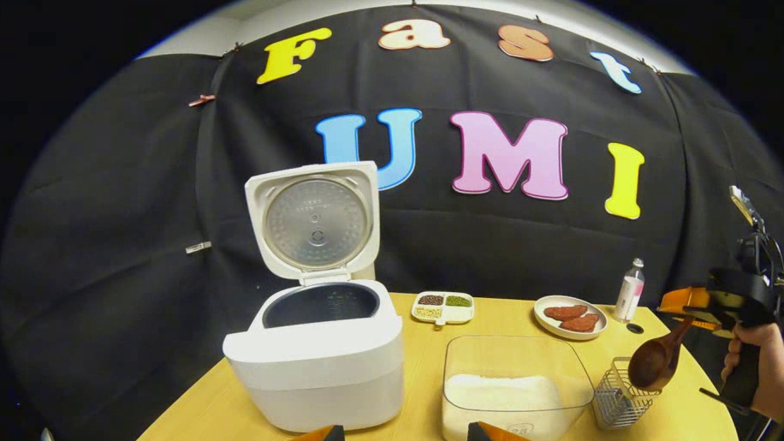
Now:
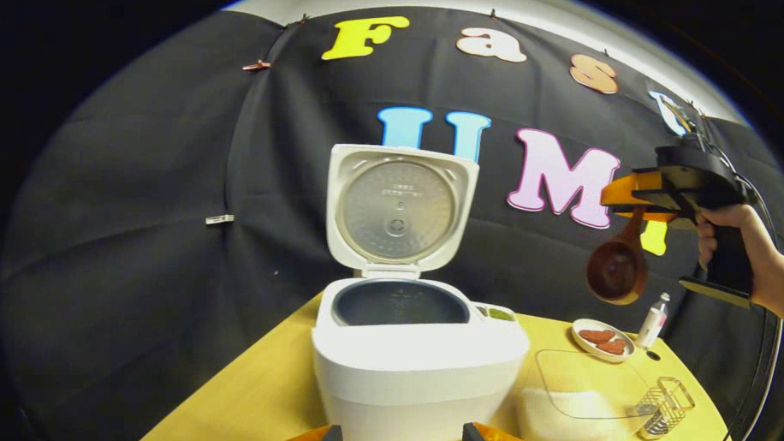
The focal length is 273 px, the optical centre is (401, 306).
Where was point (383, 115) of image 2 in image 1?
[319, 127]
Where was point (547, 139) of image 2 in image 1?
[483, 118]
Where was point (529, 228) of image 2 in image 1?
[481, 210]
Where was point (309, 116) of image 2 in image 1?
[257, 140]
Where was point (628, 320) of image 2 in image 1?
[609, 291]
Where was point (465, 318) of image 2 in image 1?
[372, 312]
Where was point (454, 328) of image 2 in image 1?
[323, 327]
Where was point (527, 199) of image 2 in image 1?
[472, 182]
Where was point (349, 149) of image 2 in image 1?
[259, 180]
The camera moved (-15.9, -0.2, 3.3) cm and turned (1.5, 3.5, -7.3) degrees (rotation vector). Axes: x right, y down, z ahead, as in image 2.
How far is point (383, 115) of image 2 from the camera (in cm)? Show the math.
In image 1: (319, 127)
Lens distortion: too large to triangulate
Depth ≈ 62.8 cm
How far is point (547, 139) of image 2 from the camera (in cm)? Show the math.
In image 1: (483, 118)
Lens distortion: too large to triangulate
Depth ≈ 56.9 cm
